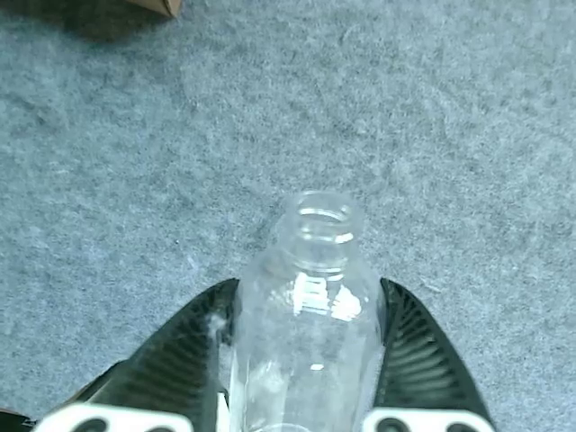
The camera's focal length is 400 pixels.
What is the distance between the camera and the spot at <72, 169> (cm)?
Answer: 21.9 centimeters
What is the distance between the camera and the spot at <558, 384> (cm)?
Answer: 28.1 centimeters
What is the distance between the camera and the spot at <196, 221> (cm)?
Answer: 23.1 centimeters
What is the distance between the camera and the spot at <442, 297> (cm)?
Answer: 25.7 centimeters
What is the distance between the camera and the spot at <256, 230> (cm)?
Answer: 23.6 centimeters
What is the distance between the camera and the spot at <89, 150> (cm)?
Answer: 21.8 centimeters
